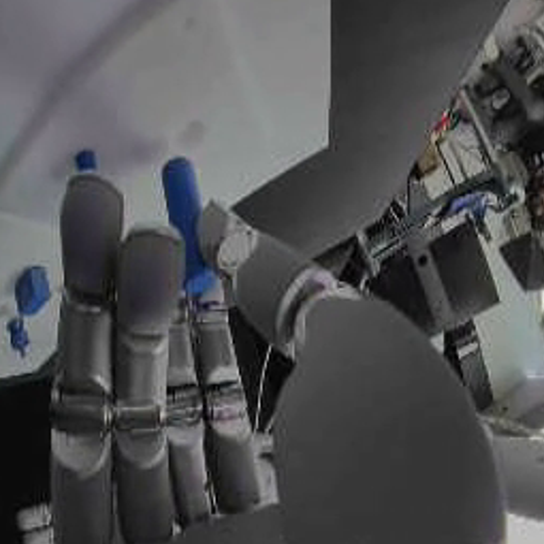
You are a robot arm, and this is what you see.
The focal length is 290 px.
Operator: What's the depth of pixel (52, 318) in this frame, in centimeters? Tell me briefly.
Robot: The picture puts pixel (52, 318) at a depth of 20.7 centimeters.
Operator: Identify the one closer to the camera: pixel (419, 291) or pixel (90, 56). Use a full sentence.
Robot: Between pixel (90, 56) and pixel (419, 291), the nearer to the camera turns out to be pixel (90, 56).
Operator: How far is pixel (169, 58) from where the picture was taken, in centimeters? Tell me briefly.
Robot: The z-distance from the camera to pixel (169, 58) is 10.2 centimeters.
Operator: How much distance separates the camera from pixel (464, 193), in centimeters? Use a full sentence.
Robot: The estimated depth of pixel (464, 193) from the camera is 92.6 centimeters.
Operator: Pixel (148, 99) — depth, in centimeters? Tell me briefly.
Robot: The picture puts pixel (148, 99) at a depth of 11.1 centimeters.
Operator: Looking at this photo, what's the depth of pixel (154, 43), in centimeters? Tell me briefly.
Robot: In camera coordinates, pixel (154, 43) has a depth of 9.3 centimeters.
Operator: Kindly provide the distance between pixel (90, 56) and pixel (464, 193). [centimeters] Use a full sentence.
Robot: The real-world distance between pixel (90, 56) and pixel (464, 193) is approximately 115.3 centimeters.
